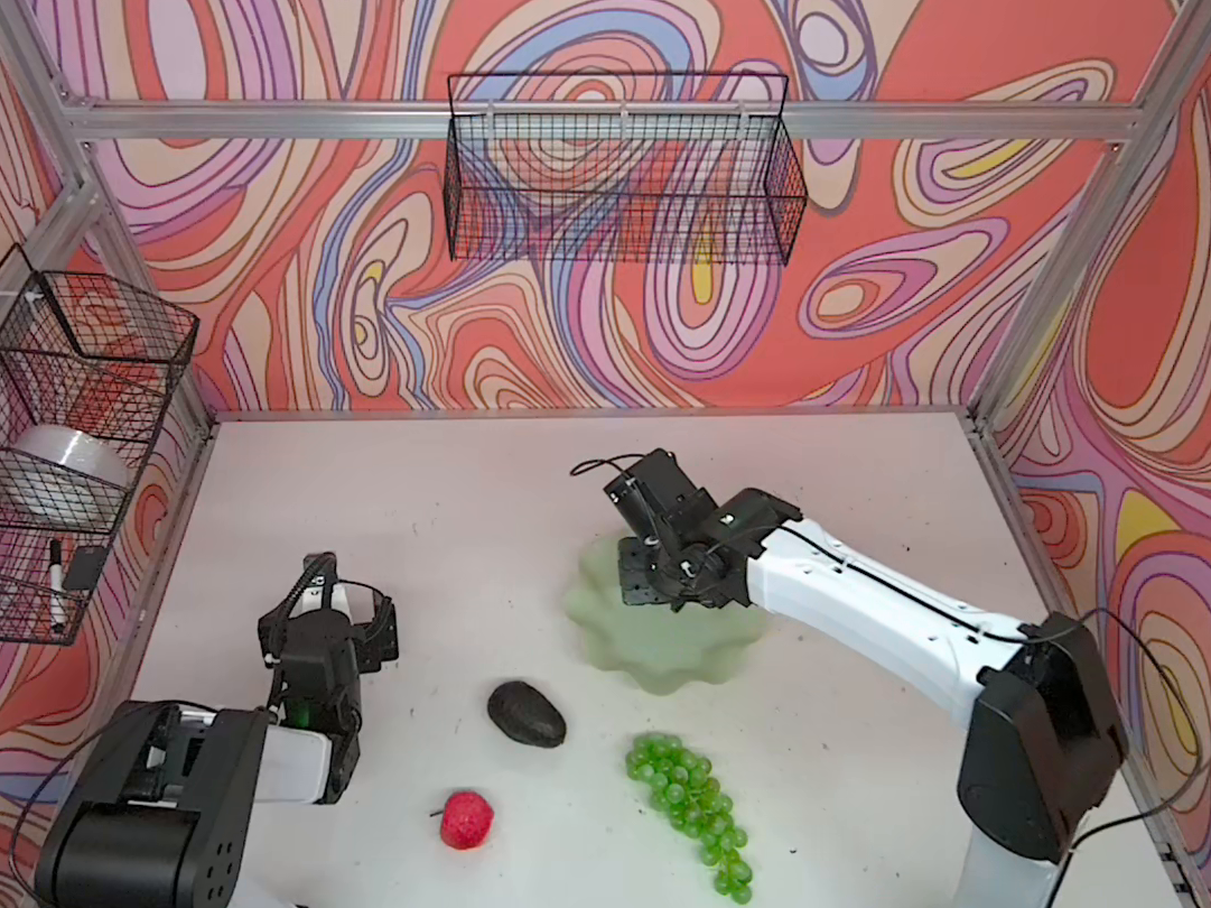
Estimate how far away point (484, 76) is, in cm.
91.3
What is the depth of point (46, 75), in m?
0.86
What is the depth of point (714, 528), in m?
0.63
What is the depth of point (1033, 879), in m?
0.54
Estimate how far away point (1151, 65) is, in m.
0.89
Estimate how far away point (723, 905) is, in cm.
80.3
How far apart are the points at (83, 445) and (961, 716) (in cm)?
74.9
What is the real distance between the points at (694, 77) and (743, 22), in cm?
7.3
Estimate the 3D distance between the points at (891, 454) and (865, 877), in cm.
61.3
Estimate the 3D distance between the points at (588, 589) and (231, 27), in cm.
72.7
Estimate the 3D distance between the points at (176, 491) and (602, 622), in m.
0.66
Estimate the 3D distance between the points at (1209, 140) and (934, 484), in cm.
49.5
